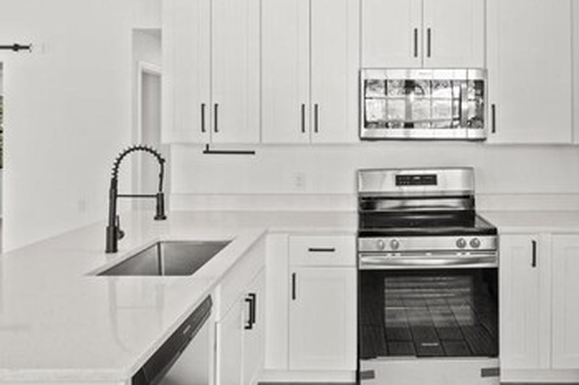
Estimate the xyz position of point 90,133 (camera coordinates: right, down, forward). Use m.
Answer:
(-1.57, -0.49, 5.39)

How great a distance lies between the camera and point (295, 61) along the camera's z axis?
377 centimetres

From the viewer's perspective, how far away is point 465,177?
3841mm

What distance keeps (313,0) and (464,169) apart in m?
1.37

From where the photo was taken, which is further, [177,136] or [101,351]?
[177,136]

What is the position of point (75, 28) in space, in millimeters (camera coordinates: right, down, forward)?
(-1715, -1339, 5402)

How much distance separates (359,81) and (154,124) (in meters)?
3.19

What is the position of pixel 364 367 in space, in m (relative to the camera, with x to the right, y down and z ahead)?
(0.40, 0.90, 3.38)

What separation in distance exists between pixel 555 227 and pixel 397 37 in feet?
4.62

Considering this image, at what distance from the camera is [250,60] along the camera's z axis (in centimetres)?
380

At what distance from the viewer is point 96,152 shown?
17.7 feet

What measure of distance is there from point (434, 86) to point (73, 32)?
320 centimetres

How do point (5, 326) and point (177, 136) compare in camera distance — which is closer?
point (5, 326)

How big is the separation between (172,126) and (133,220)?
0.60 metres

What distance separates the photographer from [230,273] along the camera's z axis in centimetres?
259

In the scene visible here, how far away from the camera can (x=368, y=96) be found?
12.1ft

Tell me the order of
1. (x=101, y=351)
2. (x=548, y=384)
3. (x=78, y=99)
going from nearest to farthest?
(x=101, y=351) → (x=548, y=384) → (x=78, y=99)

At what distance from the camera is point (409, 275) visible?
3308 millimetres

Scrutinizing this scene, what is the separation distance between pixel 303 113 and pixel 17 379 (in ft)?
8.54

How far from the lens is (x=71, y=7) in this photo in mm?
5403

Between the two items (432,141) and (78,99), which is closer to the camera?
(432,141)

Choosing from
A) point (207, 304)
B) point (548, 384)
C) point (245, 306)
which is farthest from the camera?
point (548, 384)

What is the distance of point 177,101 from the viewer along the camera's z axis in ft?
12.7
